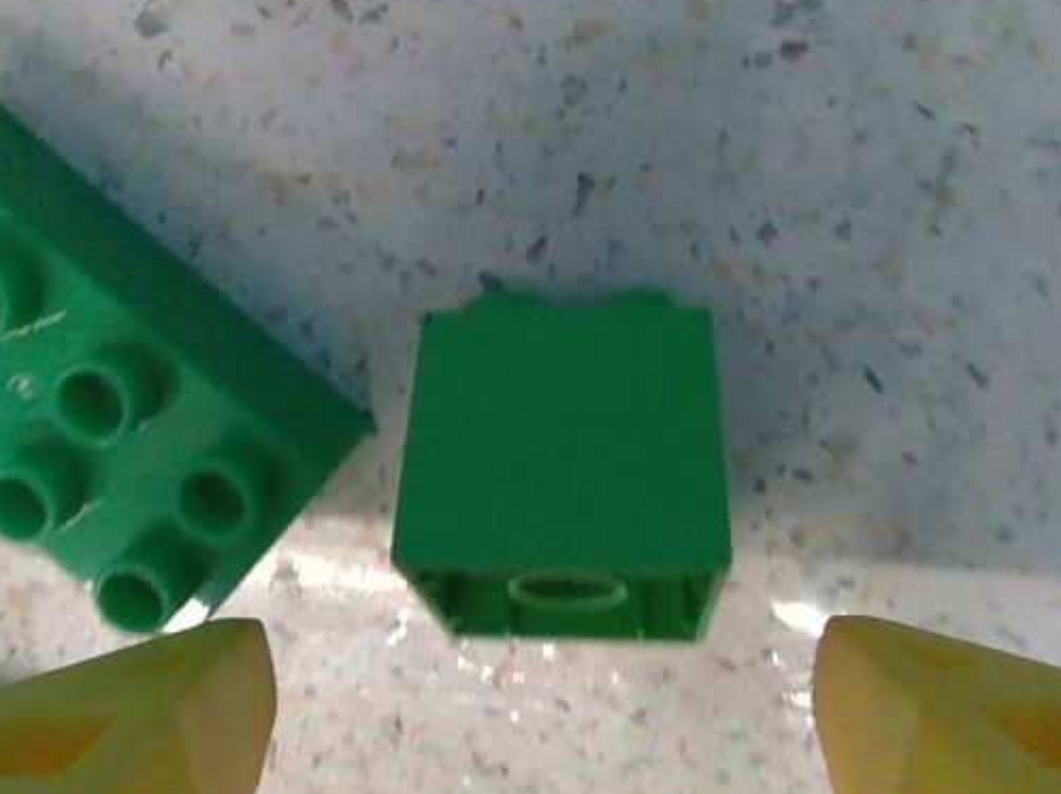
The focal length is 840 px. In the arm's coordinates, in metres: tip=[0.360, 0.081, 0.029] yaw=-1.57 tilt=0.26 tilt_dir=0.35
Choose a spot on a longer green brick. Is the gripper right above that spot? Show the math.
Longer green brick: pixel (58, 382)
Going straight down, the gripper lands at: (545, 632)
Gap right in the picture ≈ -0.050 m
Gap up in the picture ≈ 0.032 m
Picture right, in the arm's axes = (cos(yaw), sin(yaw)) = (cos(-1.57), sin(-1.57)) = (0.001, -1.000)
Picture up, in the arm's axes = (-sin(yaw), cos(yaw)) = (1.000, 0.001)
Move = gap right * picture right + gap up * picture up = -0.050 * (0.001, -1.000) + 0.032 * (1.000, 0.001) = (0.032, 0.050) m
Goal = tip + move = (0.360, 0.081) + (0.032, 0.050) = (0.392, 0.131) m
Distance to move = sqrt(0.032^2 + 0.050^2) = 0.059 m
Lined up (within 0.02 m)? 0.059 >= 0.02, so no
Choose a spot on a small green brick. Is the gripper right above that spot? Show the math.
Small green brick: pixel (563, 467)
Going straight down, the gripper lands at: (545, 632)
Gap right in the picture ≈ 0.003 m
Gap up in the picture ≈ 0.025 m
Picture right, in the arm's axes = (cos(yaw), sin(yaw)) = (cos(-1.57), sin(-1.57)) = (0.001, -1.000)
Picture up, in the arm's axes = (-sin(yaw), cos(yaw)) = (1.000, 0.001)
Move = gap right * picture right + gap up * picture up = 0.003 * (0.001, -1.000) + 0.025 * (1.000, 0.001) = (0.025, -0.003) m
Goal = tip + move = (0.360, 0.081) + (0.025, -0.003) = (0.385, 0.078) m
Distance to move = sqrt(0.025^2 + (-0.003)^2) = 0.025 m
Lined up (within 0.02 m)? 0.025 >= 0.02, so no
